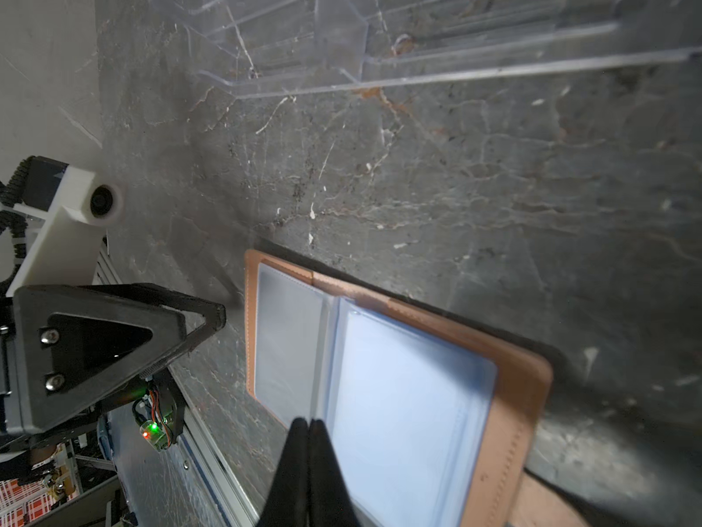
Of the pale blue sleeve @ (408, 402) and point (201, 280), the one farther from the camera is point (201, 280).
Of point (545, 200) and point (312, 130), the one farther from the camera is point (312, 130).
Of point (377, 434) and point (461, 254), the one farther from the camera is point (377, 434).
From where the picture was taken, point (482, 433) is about 114 mm away.
